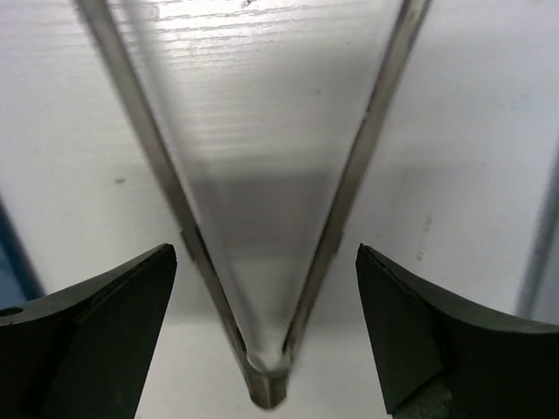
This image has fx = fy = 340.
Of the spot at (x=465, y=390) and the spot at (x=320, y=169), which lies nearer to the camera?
the spot at (x=465, y=390)

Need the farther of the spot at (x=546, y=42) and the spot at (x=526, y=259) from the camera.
the spot at (x=526, y=259)

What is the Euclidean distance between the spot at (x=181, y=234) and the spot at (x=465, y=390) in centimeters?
12.6cm

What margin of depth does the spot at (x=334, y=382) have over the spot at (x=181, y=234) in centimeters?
5.0cm

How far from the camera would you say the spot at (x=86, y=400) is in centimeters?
8.4cm

